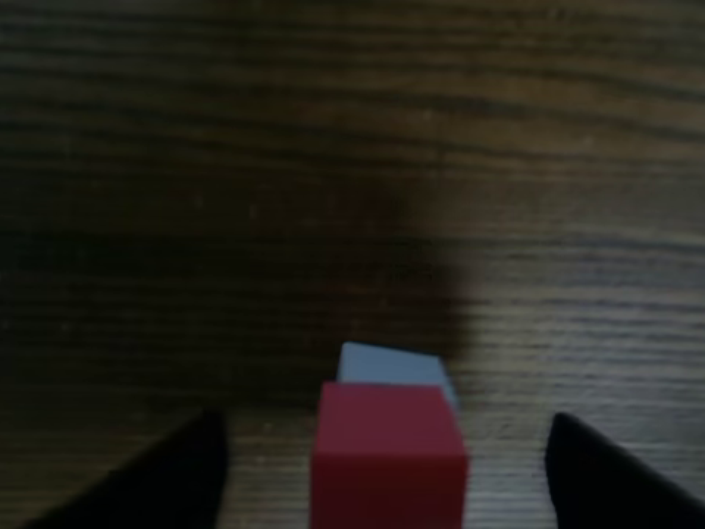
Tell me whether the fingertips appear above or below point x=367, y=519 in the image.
above
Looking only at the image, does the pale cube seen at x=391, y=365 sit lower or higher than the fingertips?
higher
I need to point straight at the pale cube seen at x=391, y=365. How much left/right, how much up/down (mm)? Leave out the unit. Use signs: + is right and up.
[1, 0]
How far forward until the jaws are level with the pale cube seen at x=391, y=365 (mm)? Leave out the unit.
24
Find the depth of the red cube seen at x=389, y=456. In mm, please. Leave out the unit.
71
